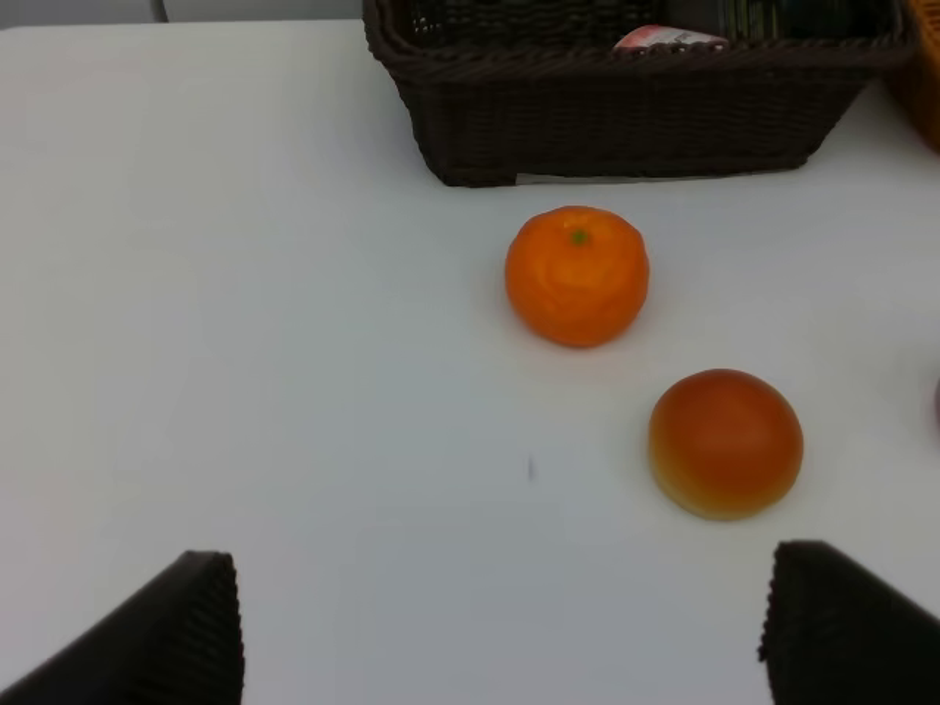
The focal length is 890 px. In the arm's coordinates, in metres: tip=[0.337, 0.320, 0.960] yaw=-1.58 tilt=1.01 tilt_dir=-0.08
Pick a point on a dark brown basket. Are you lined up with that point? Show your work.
Dark brown basket: at (633, 127)
Going straight down, the gripper lands: below the image
Error right in the image ≈ 0.101 m
Error up in the image ≈ 0.319 m
Image right, in the arm's axes = (cos(yaw), sin(yaw)) = (cos(-1.58), sin(-1.58)) = (-0.009, -1.000)
Image up, in the arm's axes = (-sin(yaw), cos(yaw)) = (1.000, -0.009)
Move = error right · image right + error up · image up = 0.101 · (-0.009, -1.000) + 0.319 · (1.000, -0.009) = (0.318, -0.104) m
Target = tip + move = (0.337, 0.320) + (0.318, -0.104) = (0.655, 0.216) m
Length of the move = √(0.318² + (-0.104)²) = 0.335 m
Lined up (within 0.02 m)? 0.335 ≥ 0.02, so no
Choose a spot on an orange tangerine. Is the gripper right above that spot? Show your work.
Orange tangerine: at (575, 276)
Going straight down, the gripper lands: below the image
Error right in the image ≈ 0.063 m
Error up in the image ≈ 0.220 m
Image right, in the arm's axes = (cos(yaw), sin(yaw)) = (cos(-1.58), sin(-1.58)) = (-0.009, -1.000)
Image up, in the arm's axes = (-sin(yaw), cos(yaw)) = (1.000, -0.009)
Move = error right · image right + error up · image up = 0.063 · (-0.009, -1.000) + 0.220 · (1.000, -0.009) = (0.219, -0.065) m
Target = tip + move = (0.337, 0.320) + (0.219, -0.065) = (0.556, 0.255) m
Length of the move = √(0.219² + (-0.065)²) = 0.228 m
Lined up (within 0.02 m)? 0.228 ≥ 0.02, so no
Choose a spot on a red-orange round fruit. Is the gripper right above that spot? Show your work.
Red-orange round fruit: at (724, 444)
Going straight down, the gripper lands: below the image
Error right in the image ≈ 0.115 m
Error up in the image ≈ 0.128 m
Image right, in the arm's axes = (cos(yaw), sin(yaw)) = (cos(-1.58), sin(-1.58)) = (-0.009, -1.000)
Image up, in the arm's axes = (-sin(yaw), cos(yaw)) = (1.000, -0.009)
Move = error right · image right + error up · image up = 0.115 · (-0.009, -1.000) + 0.128 · (1.000, -0.009) = (0.127, -0.116) m
Target = tip + move = (0.337, 0.320) + (0.127, -0.116) = (0.464, 0.204) m
Length of the move = √(0.127² + (-0.116)²) = 0.172 m
Lined up (within 0.02 m)? 0.172 ≥ 0.02, so no
